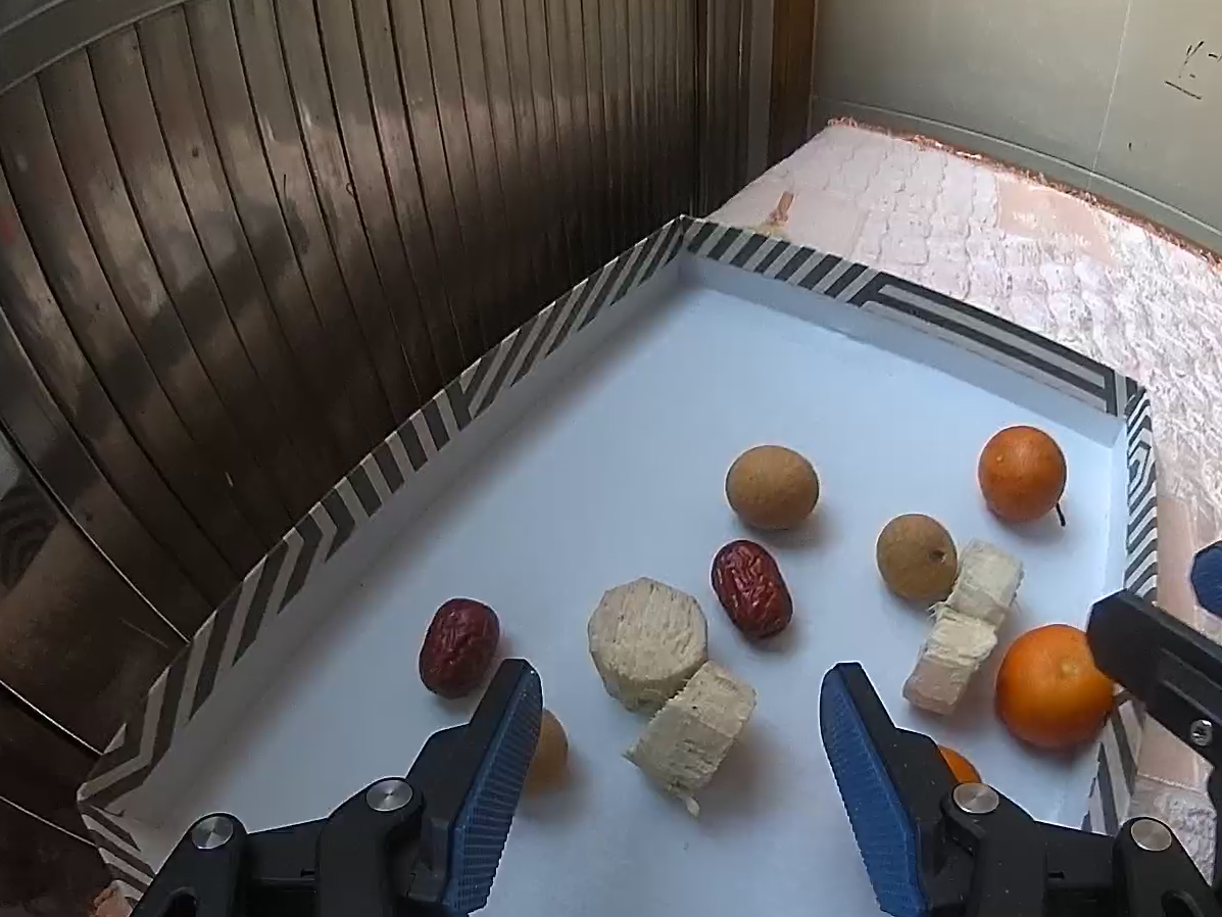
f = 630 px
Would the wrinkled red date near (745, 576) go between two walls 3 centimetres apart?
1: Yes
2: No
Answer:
1
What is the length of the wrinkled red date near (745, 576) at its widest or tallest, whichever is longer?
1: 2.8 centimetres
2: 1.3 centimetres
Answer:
1
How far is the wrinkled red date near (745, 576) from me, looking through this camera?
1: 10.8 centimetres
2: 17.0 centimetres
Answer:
2
